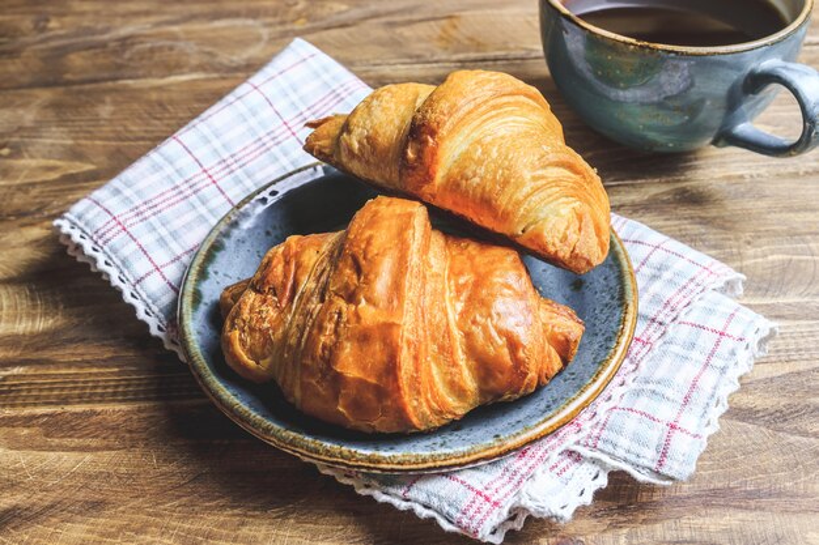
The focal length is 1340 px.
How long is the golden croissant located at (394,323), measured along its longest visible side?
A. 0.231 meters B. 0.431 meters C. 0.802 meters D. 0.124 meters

D.

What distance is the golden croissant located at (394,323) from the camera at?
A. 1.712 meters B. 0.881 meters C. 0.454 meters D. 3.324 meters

C.

